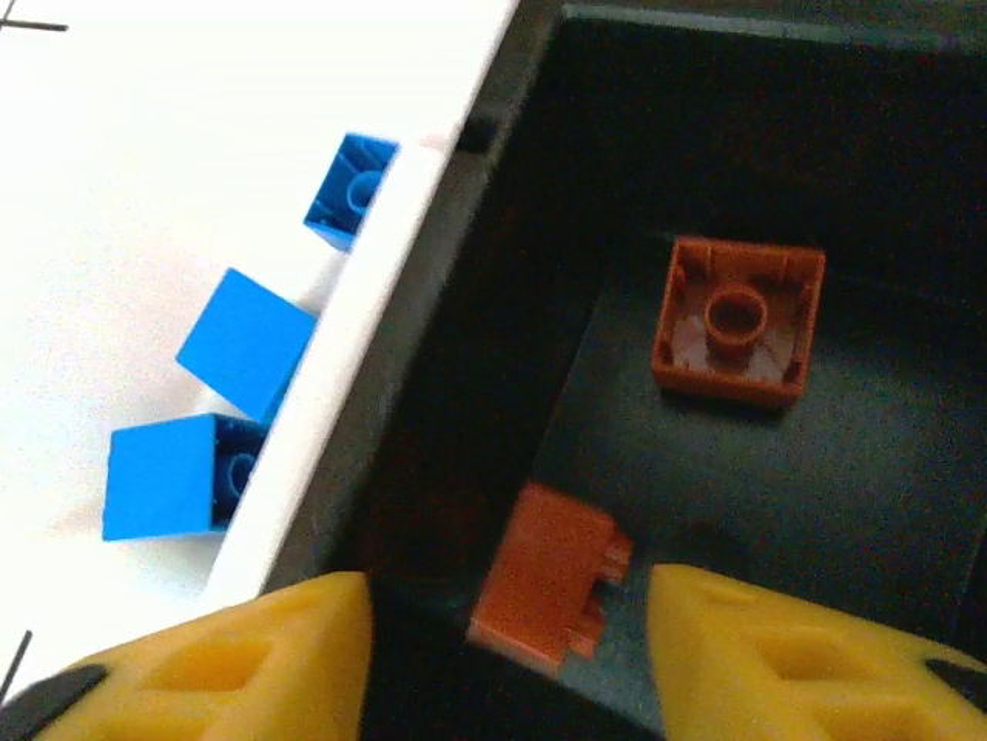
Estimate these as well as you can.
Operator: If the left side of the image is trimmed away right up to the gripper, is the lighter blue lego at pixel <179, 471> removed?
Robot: yes
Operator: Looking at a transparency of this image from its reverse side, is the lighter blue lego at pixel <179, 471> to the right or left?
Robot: right
